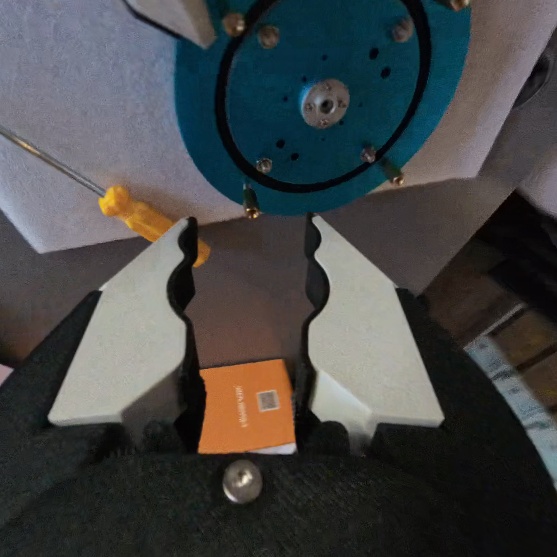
For this image, determine the depth of the spot at (4, 447). Report lengths in millimeters.
58

Find which of the spot at (369, 186) and the spot at (388, 388) lies farther from the camera.
spot at (369, 186)

For my depth test, please say which of the spot at (429, 364) and the spot at (160, 35) is the farther object.
spot at (160, 35)

Is the camera closer to the spot at (379, 16) than to the spot at (62, 426)? Answer yes or no.
no

Give the 3D distance separating the spot at (388, 388) and the spot at (62, 426). Report lengths in millimeters.
63

